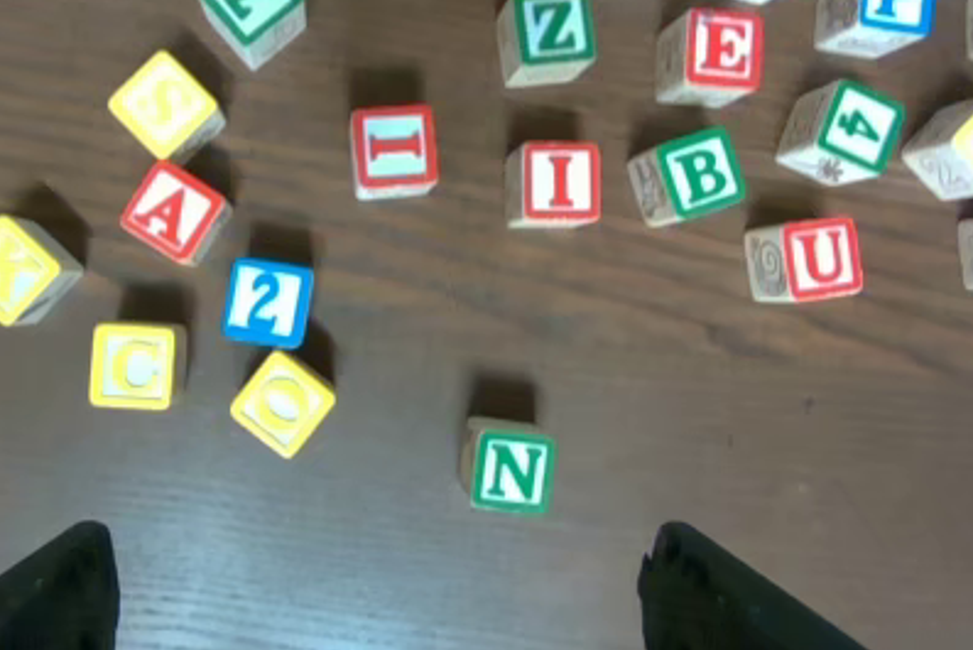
required jaw opening for the yellow cube at (x=283, y=405):
0.03 m
the yellow cube at (x=283, y=405) to the block at (x=15, y=271) dist:
0.11 m
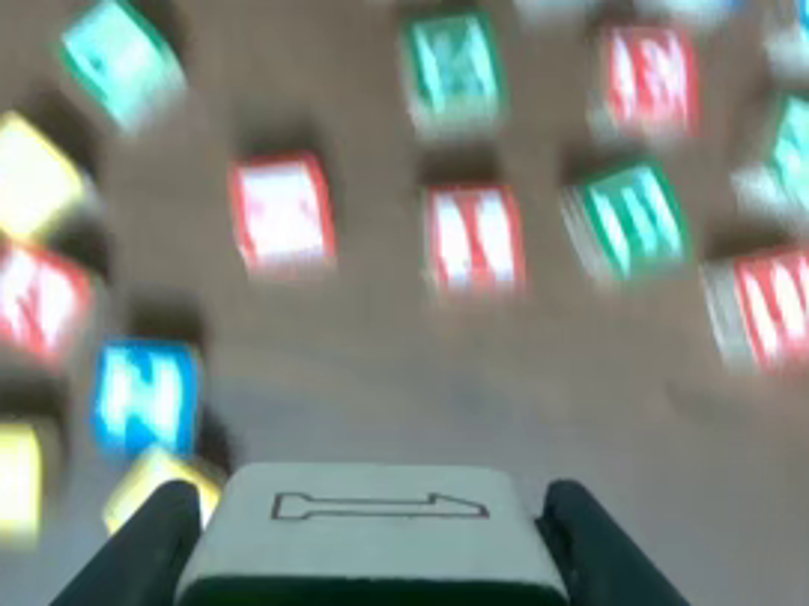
required jaw opening for the red-bordered cube at (x=476, y=252):
0.03 m
the red-bordered cube at (x=476, y=252) to the block at (x=25, y=183) dist:
0.15 m
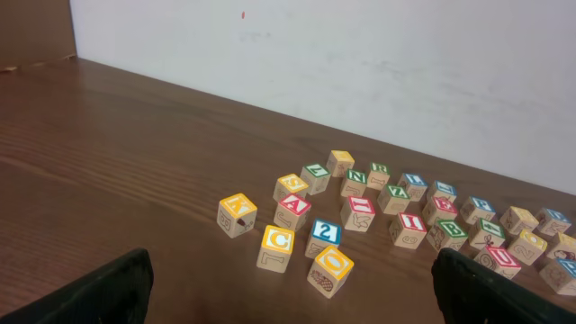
required jaw opening for the block at (x=237, y=208):
0.04 m
the block at (x=237, y=208) to the small pale wooden cube at (x=495, y=257) dist:
0.30 m
